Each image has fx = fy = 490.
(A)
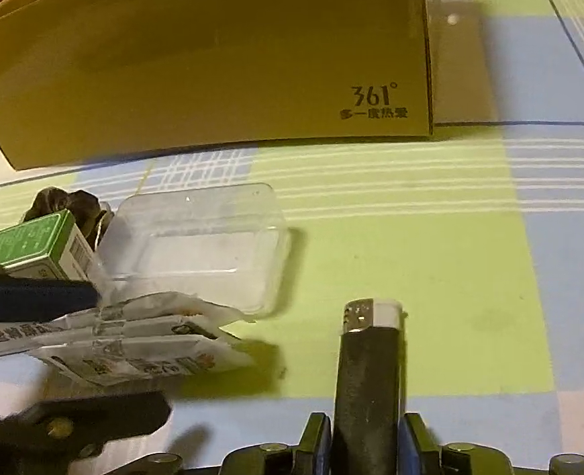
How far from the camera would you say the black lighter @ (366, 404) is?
144 mm
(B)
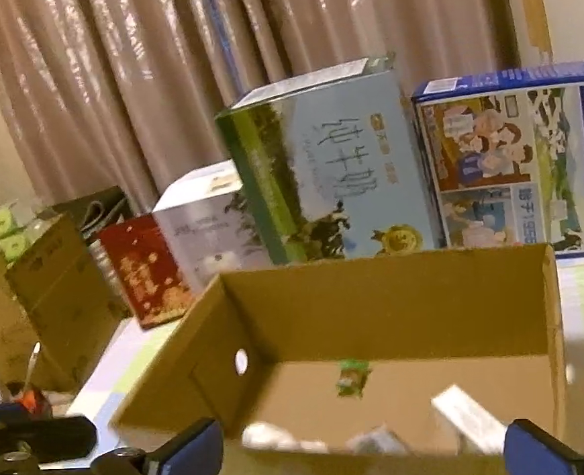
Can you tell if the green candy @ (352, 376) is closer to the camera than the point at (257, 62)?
yes
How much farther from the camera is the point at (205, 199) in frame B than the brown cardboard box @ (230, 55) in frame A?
347 mm
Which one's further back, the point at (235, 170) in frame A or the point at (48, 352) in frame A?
the point at (235, 170) in frame A
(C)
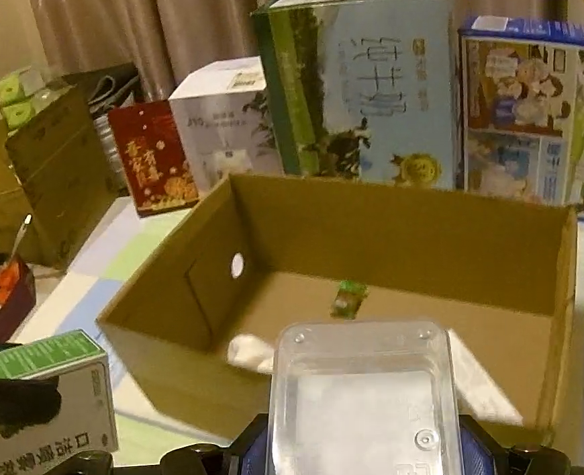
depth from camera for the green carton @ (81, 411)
198 mm
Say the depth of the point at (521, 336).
423 mm
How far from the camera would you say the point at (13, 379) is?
173 mm
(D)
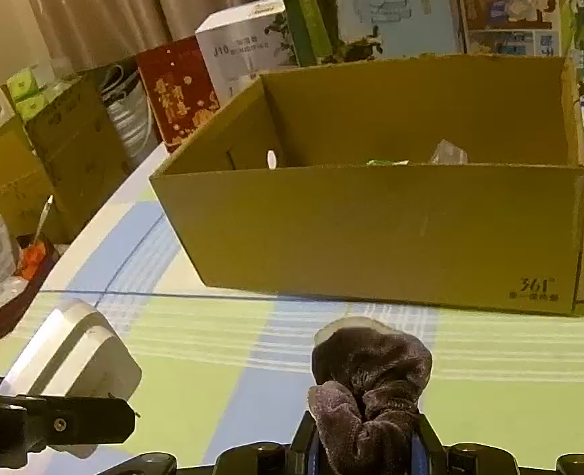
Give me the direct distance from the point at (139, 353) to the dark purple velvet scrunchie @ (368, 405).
362 mm
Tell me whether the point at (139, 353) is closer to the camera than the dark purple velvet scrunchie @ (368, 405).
no
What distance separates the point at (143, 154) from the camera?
1708 mm
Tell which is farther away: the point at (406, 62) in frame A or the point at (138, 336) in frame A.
the point at (406, 62) in frame A
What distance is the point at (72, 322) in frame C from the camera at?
580 mm
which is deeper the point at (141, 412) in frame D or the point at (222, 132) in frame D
the point at (222, 132) in frame D
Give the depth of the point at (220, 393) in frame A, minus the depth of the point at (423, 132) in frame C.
-331 mm
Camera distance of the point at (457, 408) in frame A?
164 mm
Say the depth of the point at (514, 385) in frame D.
301 mm
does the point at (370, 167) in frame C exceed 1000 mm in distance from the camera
no
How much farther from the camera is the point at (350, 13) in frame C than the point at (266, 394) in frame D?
104 mm
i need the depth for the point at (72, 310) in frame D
204 mm
